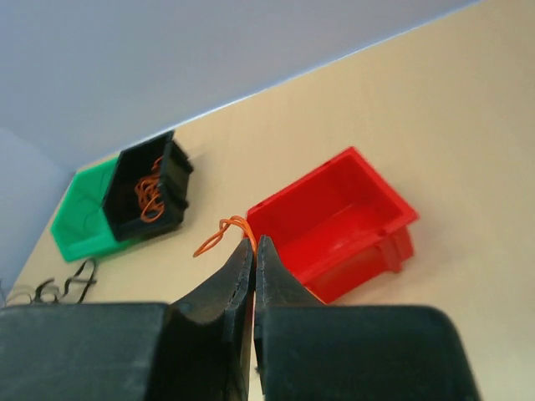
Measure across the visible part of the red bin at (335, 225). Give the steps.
Physical size ≈ 12.8 cm
Edge pixels: (305, 175), (369, 278)
Apparent size = √((369 − 305)² + (278 − 175)²) = 121 px
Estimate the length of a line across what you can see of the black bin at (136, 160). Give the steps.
Physical size ≈ 16.6 cm
Edge pixels: (103, 208), (191, 171)
Apparent size = √((191 − 103)² + (208 − 171)²) = 95 px
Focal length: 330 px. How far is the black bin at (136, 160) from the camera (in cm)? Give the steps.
Distance from the camera = focal length × physical size / apparent size = 330 × 16.6 / 95 = 57.7 cm
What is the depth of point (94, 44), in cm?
62.4
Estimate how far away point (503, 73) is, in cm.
42.5
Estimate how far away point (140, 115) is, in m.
0.759
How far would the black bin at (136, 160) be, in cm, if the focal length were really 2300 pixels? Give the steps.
Distance from the camera = focal length × physical size / apparent size = 2300 × 16.6 / 95 = 401.9 cm
